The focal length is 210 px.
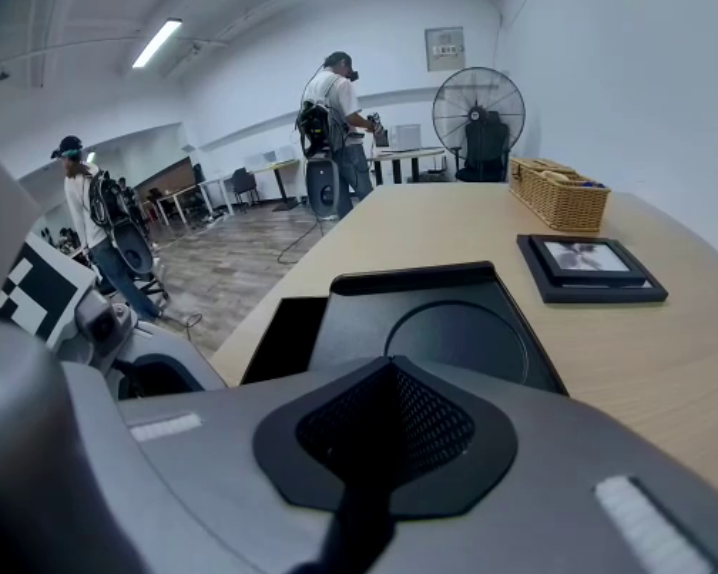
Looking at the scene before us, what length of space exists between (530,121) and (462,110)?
23.94 inches

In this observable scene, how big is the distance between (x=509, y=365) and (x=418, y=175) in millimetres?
2336

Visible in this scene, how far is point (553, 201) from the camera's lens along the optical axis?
283 millimetres

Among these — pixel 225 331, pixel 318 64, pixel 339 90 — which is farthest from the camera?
pixel 318 64

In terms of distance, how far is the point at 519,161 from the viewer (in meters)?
0.402

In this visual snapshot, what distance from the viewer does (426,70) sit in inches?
65.64

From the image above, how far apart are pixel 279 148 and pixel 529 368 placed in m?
3.849

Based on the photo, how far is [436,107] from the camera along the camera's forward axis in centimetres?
133.3

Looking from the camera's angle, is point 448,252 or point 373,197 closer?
point 448,252

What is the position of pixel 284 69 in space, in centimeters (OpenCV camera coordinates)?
(-123.8, -303.6, 214.9)

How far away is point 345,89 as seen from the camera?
1.060 m

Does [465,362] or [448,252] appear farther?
[448,252]

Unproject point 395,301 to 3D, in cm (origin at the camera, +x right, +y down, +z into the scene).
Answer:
(2.7, 1.1, 15.9)

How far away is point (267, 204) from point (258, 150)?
3.444ft

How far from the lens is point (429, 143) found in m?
2.246

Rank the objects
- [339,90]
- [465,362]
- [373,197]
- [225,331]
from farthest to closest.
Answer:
[225,331] → [339,90] → [373,197] → [465,362]

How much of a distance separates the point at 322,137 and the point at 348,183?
15.50 inches

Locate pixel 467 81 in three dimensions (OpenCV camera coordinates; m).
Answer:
(0.817, -1.626, 1.102)

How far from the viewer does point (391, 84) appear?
1921 millimetres

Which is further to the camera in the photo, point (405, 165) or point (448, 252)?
point (405, 165)

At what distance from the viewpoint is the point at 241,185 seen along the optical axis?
11.007ft

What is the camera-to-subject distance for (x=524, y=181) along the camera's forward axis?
390 mm

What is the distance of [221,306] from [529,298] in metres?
1.971
